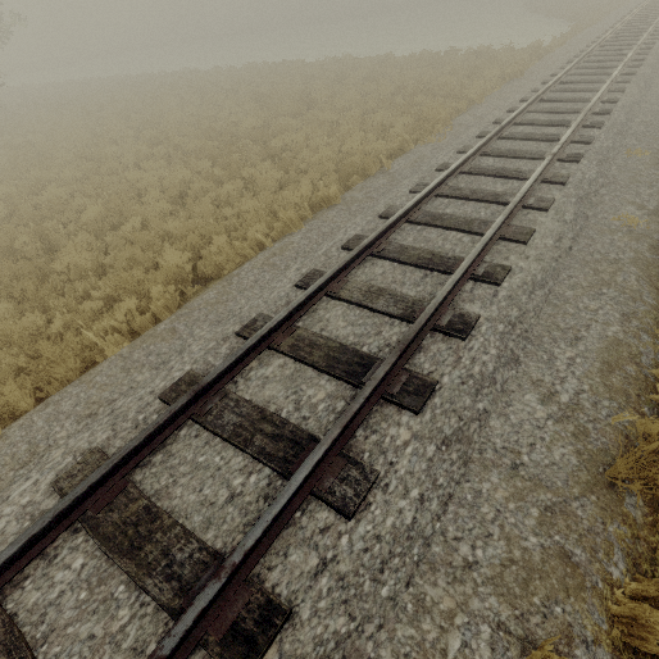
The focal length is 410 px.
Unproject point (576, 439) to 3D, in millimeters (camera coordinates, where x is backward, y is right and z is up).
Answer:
(-3854, 2255, -1006)

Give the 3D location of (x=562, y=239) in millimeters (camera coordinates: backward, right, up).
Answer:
(-6379, 3528, 1377)

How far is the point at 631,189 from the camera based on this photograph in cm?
764

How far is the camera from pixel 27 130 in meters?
19.7

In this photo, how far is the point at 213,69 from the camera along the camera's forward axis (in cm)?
2801

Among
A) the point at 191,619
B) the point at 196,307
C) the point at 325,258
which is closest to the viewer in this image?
the point at 191,619

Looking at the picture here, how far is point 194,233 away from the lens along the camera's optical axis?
27.7 feet

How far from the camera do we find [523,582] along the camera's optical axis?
118 inches

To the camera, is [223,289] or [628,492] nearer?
[628,492]

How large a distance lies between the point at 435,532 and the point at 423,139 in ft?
34.2

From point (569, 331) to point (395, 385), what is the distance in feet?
7.59

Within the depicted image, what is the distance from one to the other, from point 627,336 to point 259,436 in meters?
4.33

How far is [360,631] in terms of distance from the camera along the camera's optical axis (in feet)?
9.13

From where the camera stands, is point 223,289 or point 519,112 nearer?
point 223,289

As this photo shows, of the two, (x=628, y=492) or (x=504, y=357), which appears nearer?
(x=628, y=492)

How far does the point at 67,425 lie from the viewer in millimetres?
4507

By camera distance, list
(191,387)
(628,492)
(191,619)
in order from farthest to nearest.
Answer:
(191,387) → (628,492) → (191,619)

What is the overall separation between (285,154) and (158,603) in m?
11.6

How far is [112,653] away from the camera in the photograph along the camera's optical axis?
2717 millimetres

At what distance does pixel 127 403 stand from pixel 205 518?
1845mm
